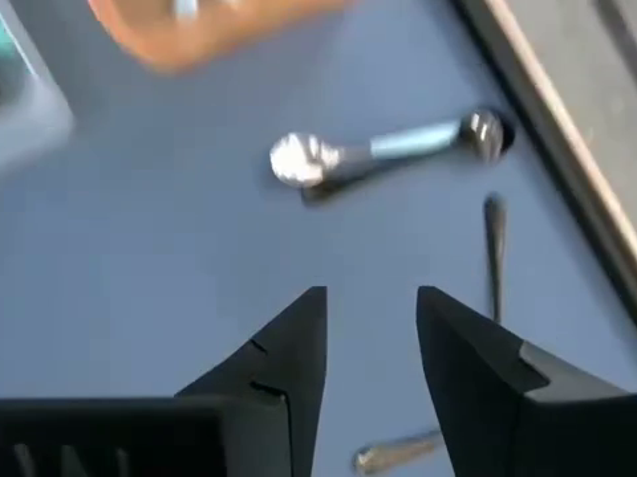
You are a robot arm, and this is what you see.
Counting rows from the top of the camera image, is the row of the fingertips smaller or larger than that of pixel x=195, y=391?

The row number is smaller for the fingertips.

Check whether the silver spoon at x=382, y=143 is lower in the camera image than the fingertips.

No.

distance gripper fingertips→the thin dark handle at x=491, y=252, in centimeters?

Around 24.0 centimeters, I'd say.

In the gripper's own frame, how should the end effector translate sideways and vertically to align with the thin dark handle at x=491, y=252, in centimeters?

The gripper should go 10.2 centimeters to the right and 6.8 centimeters down.

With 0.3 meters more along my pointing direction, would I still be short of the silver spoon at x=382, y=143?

No.

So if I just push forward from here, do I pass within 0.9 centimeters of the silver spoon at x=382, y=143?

No.

